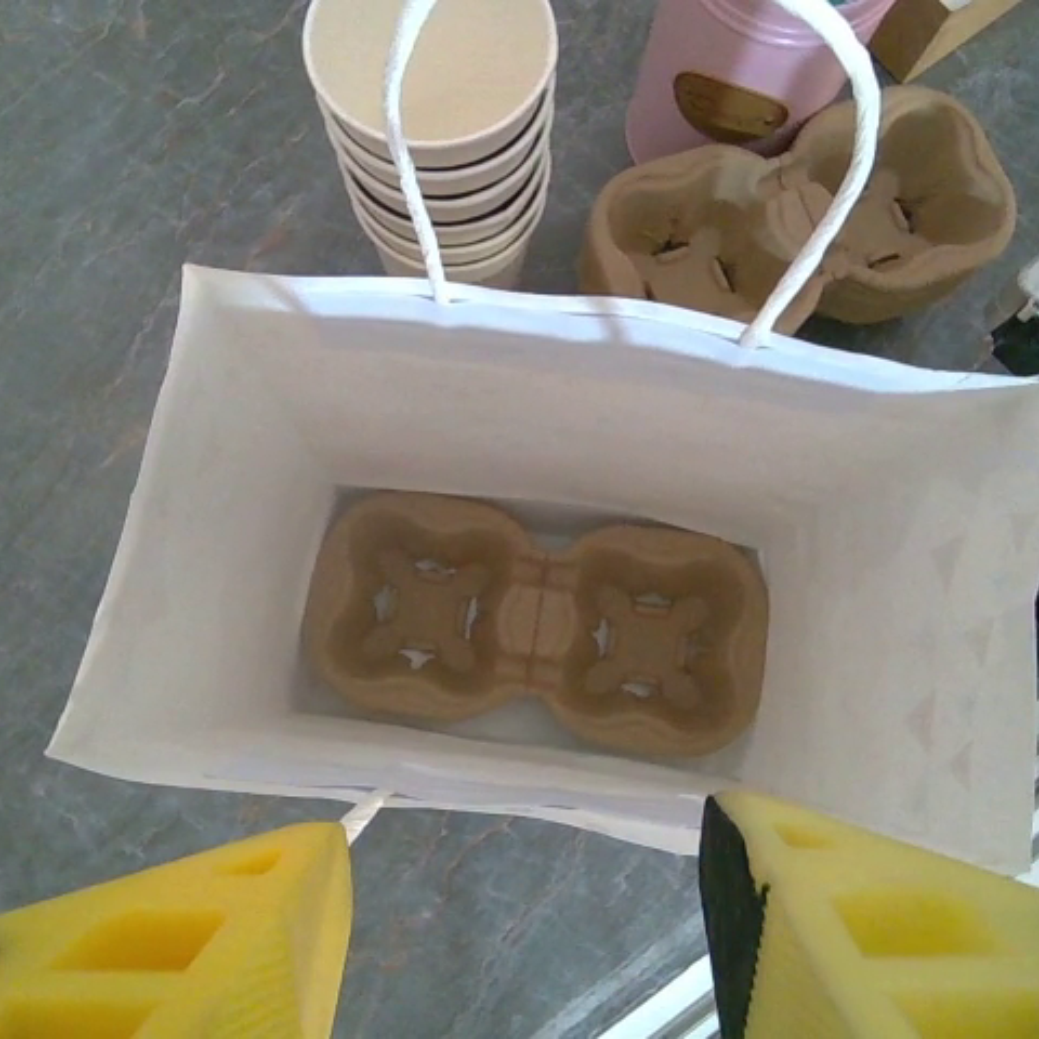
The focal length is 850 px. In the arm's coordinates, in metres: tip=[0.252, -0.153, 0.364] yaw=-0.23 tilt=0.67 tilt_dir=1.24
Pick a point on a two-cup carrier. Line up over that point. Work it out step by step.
Two-cup carrier: at (533, 639)
Going straight down, the gripper lands at: (476, 736)
Error right in the image ≈ 0.026 m
Error up in the image ≈ 0.045 m
Image right, in the arm's axes = (cos(yaw), sin(yaw)) = (cos(-0.23), sin(-0.23)) = (0.974, -0.228)
Image up, in the arm's axes = (-sin(yaw), cos(yaw)) = (0.228, 0.974)
Move = error right × image right + error up × image up = 0.026 × (0.974, -0.228) + 0.045 × (0.228, 0.974) = (0.036, 0.038) m
Goal = tip + move = (0.252, -0.153) + (0.036, 0.038) = (0.288, -0.115) m
Length of the move = √(0.036² + 0.038²) = 0.052 m
Lined up to begin with (within 0.02 m)? 0.052 ≥ 0.02, so no
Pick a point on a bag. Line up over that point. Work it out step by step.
Bag: at (200, 561)
Going straight down, the gripper lands at: (476, 736)
Error right in the image ≈ -0.078 m
Error up in the image ≈ 0.052 m
Image right, in the arm's axes = (cos(yaw), sin(yaw)) = (cos(-0.23), sin(-0.23)) = (0.974, -0.228)
Image up, in the arm's axes = (-sin(yaw), cos(yaw)) = (0.228, 0.974)
Move = error right × image right + error up × image up = -0.078 × (0.974, -0.228) + 0.052 × (0.228, 0.974) = (-0.064, 0.068) m
Goal = tip + move = (0.252, -0.153) + (-0.064, 0.068) = (0.188, -0.085) m
Length of the move = √((-0.064)² + 0.068²) = 0.093 m
Lined up to begin with (within 0.02 m)? 0.093 ≥ 0.02, so no
